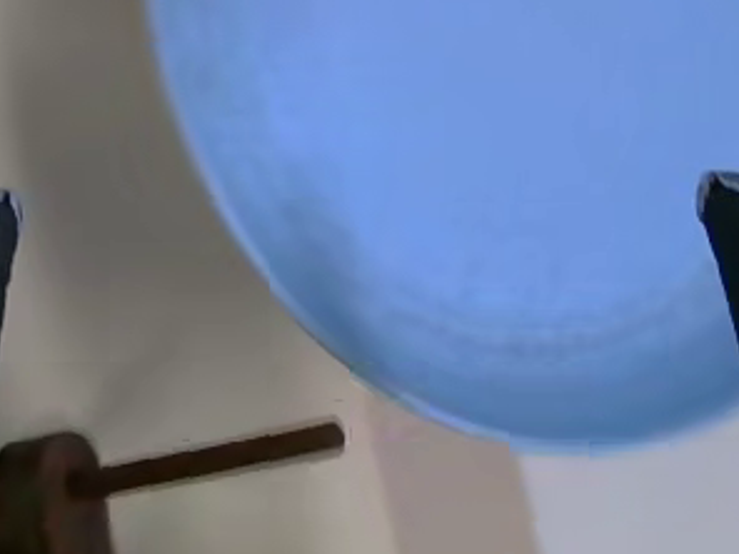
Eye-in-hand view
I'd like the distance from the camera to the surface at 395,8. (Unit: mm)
179

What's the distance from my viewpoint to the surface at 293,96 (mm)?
168

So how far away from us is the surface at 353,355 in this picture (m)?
0.161

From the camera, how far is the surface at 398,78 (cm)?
17.9

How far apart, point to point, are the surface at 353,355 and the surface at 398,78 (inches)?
2.1

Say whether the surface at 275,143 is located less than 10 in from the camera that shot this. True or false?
true

